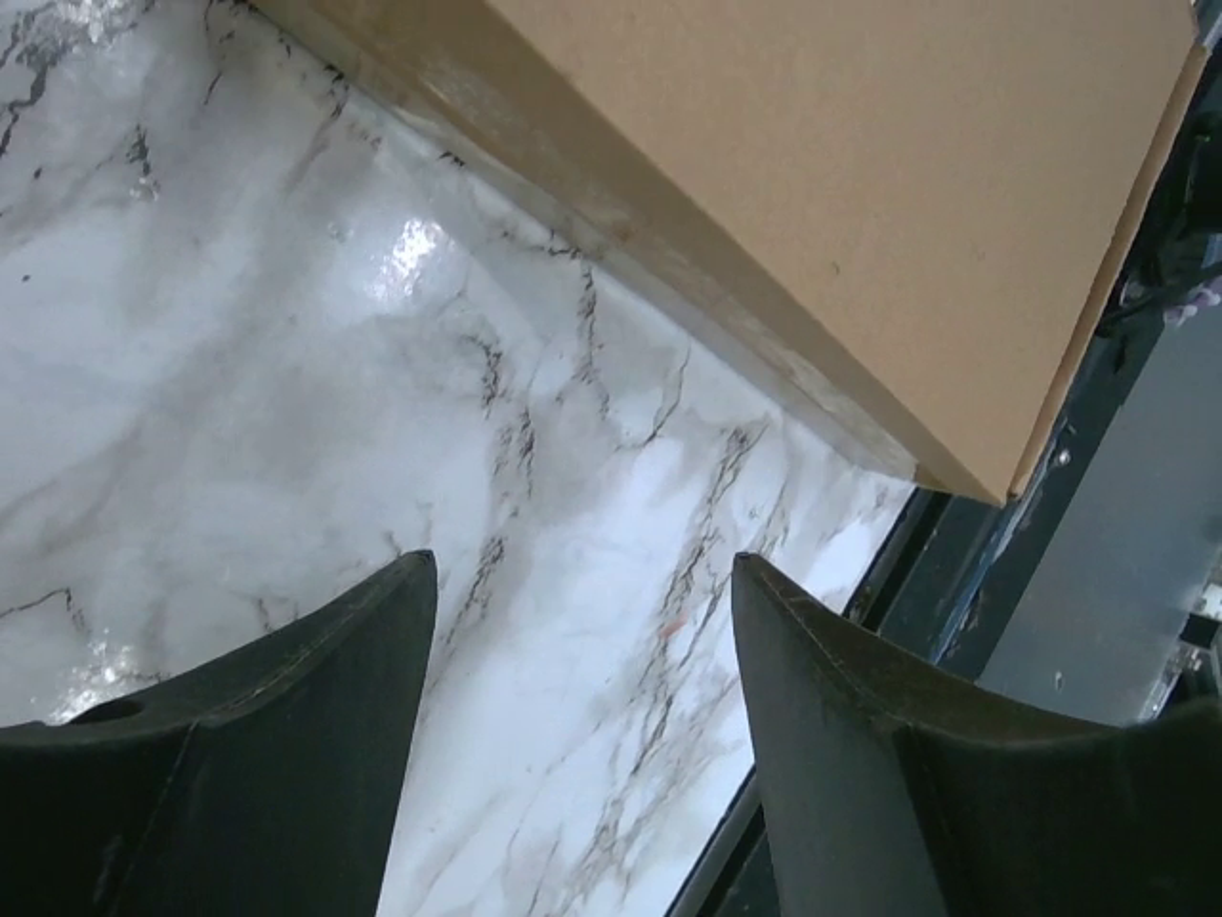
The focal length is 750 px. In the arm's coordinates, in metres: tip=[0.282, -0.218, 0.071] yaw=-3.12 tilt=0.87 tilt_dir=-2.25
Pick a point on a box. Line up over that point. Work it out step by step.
Box: pixel (888, 195)
Spot straight below the gripper: (459, 497)
Gap right in the image ≈ 0.078 m
Gap up in the image ≈ 0.073 m
Image right, in the arm's axes = (cos(yaw), sin(yaw)) = (cos(-3.12), sin(-3.12)) = (-1.000, -0.022)
Image up, in the arm's axes = (-sin(yaw), cos(yaw)) = (0.022, -1.000)
Move = gap right · image right + gap up · image up = 0.078 · (-1.000, -0.022) + 0.073 · (0.022, -1.000) = (-0.076, -0.075) m
Target = tip + move = (0.282, -0.218) + (-0.076, -0.075) = (0.206, -0.293) m
Distance to move = √((-0.076)² + (-0.075)²) = 0.107 m
Already lined up (within 0.02 m)? 0.107 ≥ 0.02, so no
